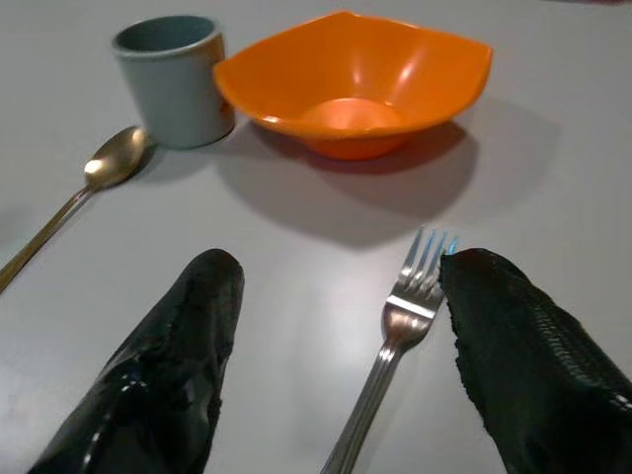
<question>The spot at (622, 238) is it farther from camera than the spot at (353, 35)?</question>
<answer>no</answer>
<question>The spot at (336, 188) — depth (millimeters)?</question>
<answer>289</answer>
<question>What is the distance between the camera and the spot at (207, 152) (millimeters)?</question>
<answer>326</answer>
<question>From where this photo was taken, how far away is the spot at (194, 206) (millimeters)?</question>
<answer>286</answer>
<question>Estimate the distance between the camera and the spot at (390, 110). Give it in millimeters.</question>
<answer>340</answer>
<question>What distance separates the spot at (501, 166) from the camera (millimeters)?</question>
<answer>295</answer>
